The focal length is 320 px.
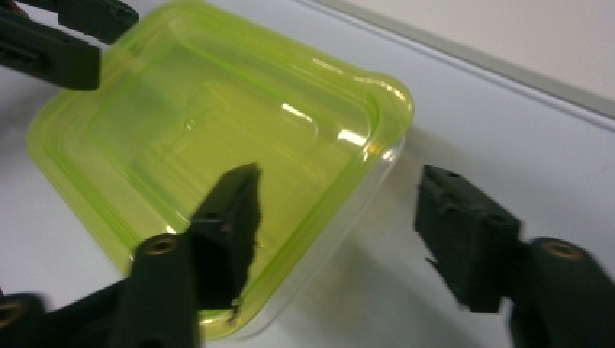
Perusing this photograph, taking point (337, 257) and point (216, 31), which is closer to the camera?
point (337, 257)

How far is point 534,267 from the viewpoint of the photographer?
60mm

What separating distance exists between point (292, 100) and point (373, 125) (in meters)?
0.051

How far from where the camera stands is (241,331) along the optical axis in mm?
138

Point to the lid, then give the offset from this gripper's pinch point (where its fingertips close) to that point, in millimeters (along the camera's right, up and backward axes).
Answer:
[211, 138], offset (-65, 27, -72)

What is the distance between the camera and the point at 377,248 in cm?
14.1

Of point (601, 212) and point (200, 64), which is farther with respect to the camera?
point (200, 64)

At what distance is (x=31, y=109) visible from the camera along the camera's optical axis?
0.775 feet

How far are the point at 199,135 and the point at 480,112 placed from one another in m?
0.154

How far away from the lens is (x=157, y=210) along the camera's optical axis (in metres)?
0.173

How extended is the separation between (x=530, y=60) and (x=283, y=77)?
0.127 metres

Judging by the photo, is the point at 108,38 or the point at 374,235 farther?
the point at 108,38

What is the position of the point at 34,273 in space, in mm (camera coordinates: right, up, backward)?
(-151, -55, -173)

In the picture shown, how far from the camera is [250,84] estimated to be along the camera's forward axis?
194mm

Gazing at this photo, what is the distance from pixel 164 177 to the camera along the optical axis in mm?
181

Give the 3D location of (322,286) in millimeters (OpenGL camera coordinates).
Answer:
(7, -50, -139)

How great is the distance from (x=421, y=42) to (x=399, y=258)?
121mm

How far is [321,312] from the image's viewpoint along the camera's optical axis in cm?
13.4
